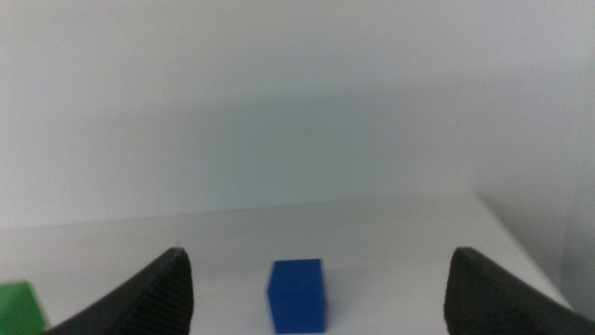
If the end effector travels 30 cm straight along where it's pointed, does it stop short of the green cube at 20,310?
No
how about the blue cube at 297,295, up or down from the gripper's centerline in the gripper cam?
Down, in the image.
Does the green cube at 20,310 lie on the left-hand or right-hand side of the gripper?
It's left for the green cube at 20,310.
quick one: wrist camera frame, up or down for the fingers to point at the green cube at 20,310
Camera frame says down.
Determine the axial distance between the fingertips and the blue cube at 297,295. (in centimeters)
About 22.0 cm, forward only.
